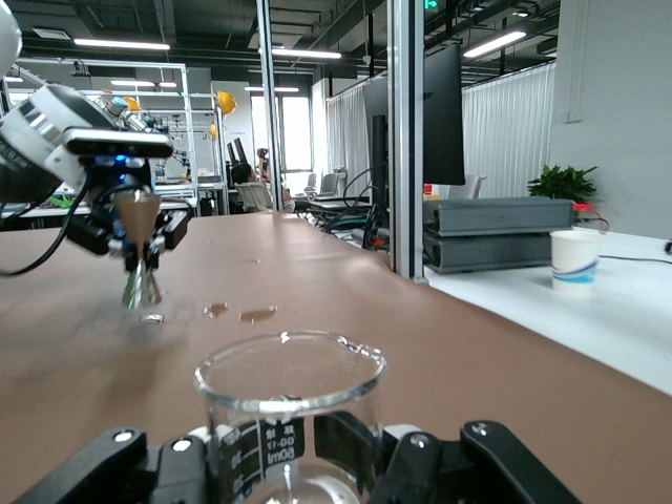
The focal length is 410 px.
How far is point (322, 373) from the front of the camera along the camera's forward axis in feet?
0.486

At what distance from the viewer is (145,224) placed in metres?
0.426

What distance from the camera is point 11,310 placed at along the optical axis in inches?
22.66

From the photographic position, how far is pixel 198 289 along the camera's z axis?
641mm

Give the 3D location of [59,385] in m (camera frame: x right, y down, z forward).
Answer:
(-0.250, 0.118, 0.361)

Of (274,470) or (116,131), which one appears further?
(116,131)

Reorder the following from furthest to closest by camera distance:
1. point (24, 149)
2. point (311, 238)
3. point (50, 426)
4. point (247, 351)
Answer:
point (311, 238), point (24, 149), point (50, 426), point (247, 351)

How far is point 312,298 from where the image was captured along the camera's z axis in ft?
1.894

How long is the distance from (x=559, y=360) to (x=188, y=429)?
32.3cm

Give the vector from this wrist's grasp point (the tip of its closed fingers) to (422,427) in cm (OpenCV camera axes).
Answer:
(7.0, 6.3, 12.1)

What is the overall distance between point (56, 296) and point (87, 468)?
66.8 centimetres

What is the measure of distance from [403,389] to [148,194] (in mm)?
322

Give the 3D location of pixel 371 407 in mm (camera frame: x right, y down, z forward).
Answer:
(9, 43, 112)

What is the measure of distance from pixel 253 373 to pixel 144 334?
0.387 metres

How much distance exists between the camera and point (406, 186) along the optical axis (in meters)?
0.596

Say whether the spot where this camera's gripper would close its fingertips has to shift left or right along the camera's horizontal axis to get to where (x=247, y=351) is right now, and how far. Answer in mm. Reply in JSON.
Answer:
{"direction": "left", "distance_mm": 22}

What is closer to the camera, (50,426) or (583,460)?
(583,460)

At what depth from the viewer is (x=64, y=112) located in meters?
0.433

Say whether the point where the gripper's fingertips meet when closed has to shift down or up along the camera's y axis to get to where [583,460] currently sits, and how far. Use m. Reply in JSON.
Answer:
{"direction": "down", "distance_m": 0.068}

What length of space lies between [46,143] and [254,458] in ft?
1.528

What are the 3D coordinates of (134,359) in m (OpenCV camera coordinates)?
(-0.205, 0.107, 0.407)

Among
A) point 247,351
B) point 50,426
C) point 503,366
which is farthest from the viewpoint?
point 503,366

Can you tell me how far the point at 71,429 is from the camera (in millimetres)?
298

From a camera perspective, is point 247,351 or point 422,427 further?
point 422,427

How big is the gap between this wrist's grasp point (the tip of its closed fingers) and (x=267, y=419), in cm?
6.8

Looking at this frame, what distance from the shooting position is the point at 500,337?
0.427 metres

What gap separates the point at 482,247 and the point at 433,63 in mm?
491
